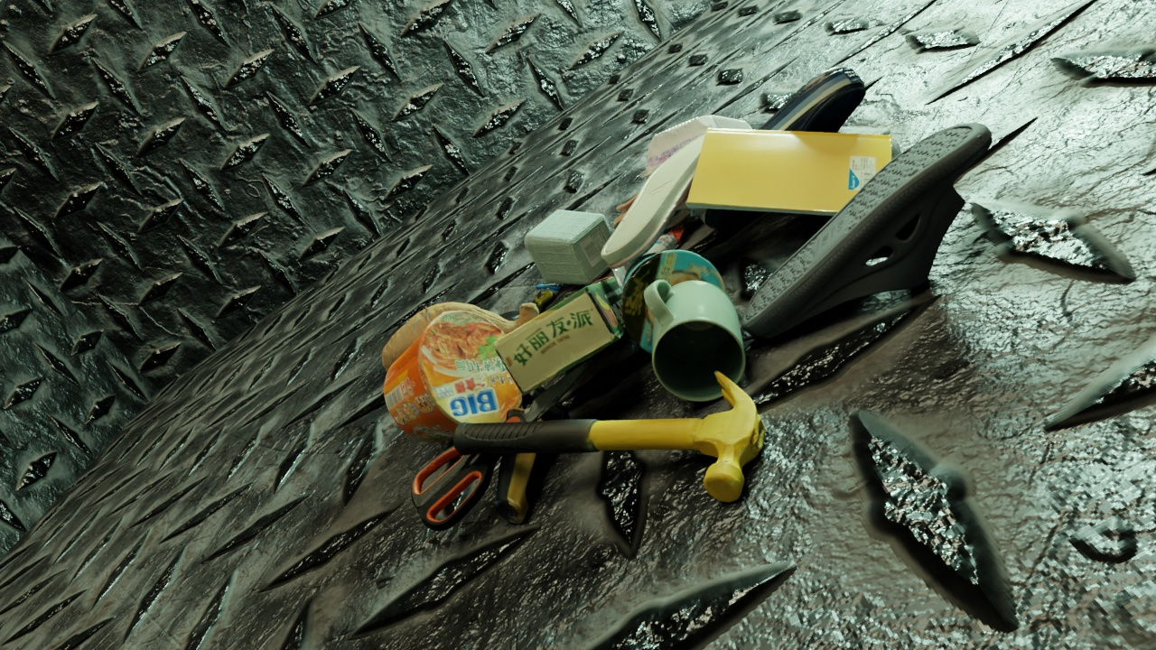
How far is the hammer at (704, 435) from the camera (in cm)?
72.9
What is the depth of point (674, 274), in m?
0.84
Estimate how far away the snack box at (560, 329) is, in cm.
91.0
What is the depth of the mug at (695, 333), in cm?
77.7
